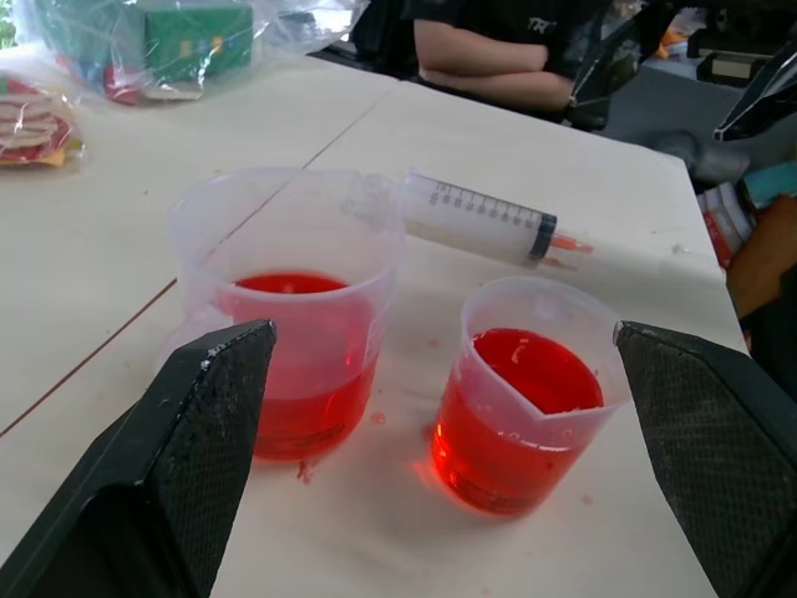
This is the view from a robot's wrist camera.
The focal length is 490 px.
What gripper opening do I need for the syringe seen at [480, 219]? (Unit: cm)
4.5cm

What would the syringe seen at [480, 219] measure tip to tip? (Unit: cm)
15.8cm

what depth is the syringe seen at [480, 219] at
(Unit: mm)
385mm

